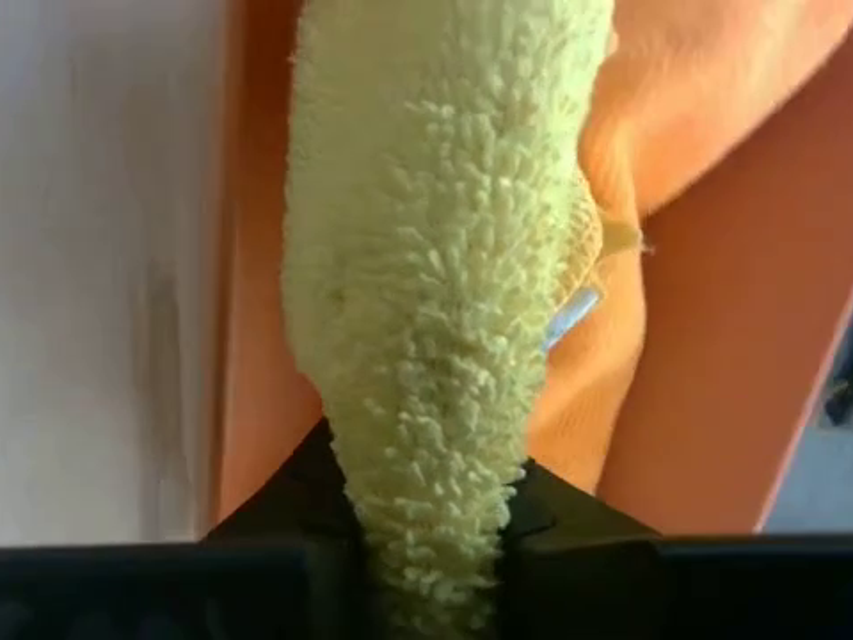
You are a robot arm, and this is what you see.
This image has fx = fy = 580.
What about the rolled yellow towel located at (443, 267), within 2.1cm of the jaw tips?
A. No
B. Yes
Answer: A
